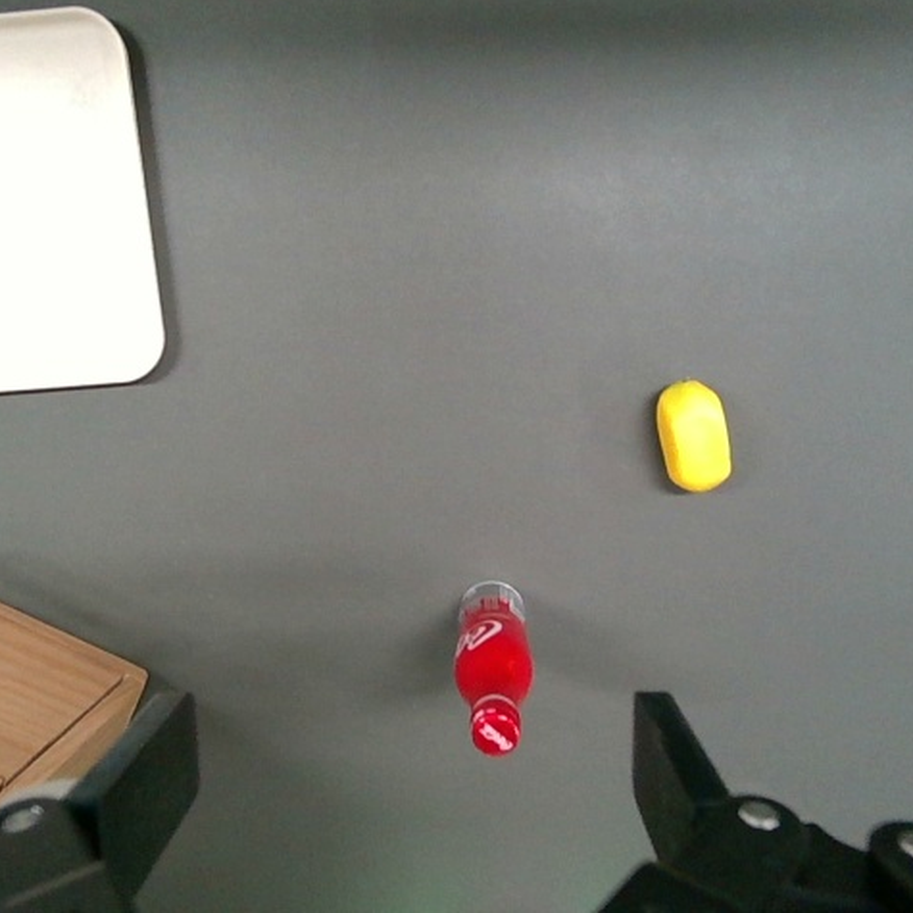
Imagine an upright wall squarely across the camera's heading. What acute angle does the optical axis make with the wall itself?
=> 9 deg
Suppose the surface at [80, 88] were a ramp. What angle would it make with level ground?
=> 1 deg
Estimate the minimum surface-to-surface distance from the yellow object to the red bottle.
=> 5.7 in
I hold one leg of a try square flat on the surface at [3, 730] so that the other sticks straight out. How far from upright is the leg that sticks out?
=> 89 deg
